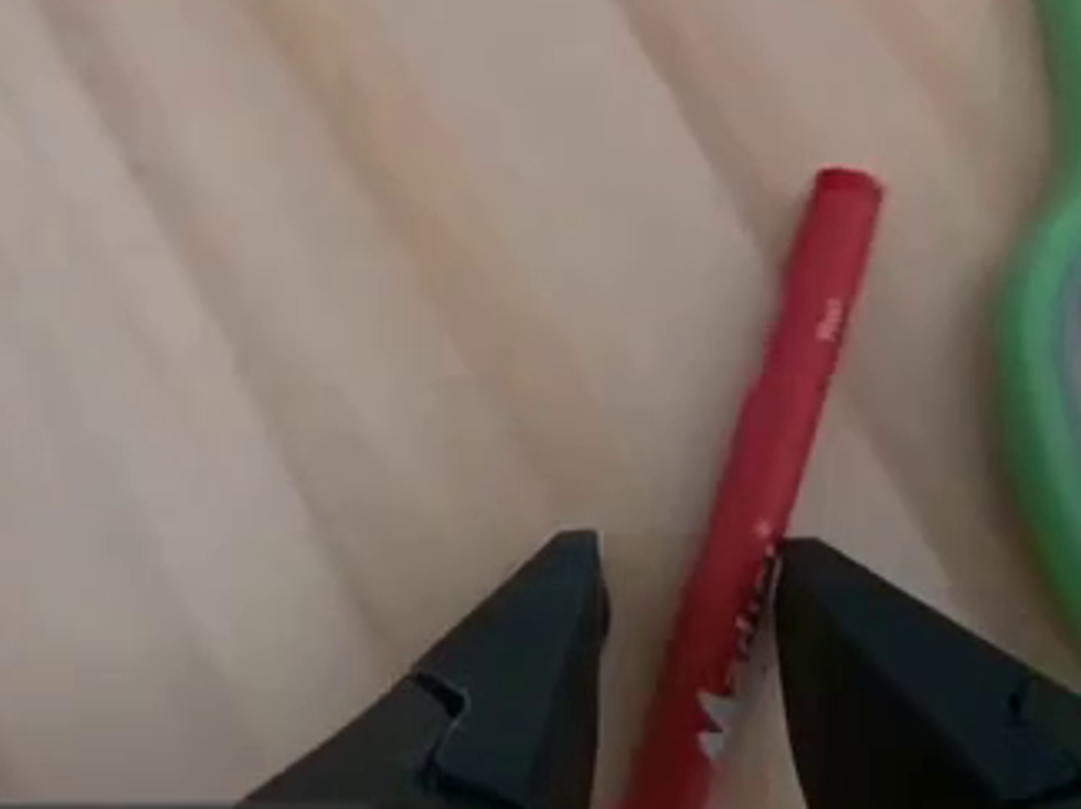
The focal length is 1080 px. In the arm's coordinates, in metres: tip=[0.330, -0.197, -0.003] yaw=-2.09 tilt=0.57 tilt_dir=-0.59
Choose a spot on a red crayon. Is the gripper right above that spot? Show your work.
Red crayon: at (767, 508)
Where the gripper would land: (699, 580)
Error right in the picture ≈ 0.006 m
Error up in the picture ≈ 0.007 m
Picture right, in the arm's axes = (cos(yaw), sin(yaw)) = (cos(-2.09), sin(-2.09)) = (-0.496, -0.868)
Picture up, in the arm's axes = (-sin(yaw), cos(yaw)) = (0.868, -0.496)
Move = error right × picture right + error up × picture up = 0.006 × (-0.496, -0.868) + 0.007 × (0.868, -0.496) = (0.003, -0.009) m
Goal = tip + move = (0.330, -0.197) + (0.003, -0.009) = (0.333, -0.206) m
Distance to move = √(0.003² + (-0.009)²) = 0.009 m
Lined up (within 0.02 m)? 0.009 < 0.02, so yes
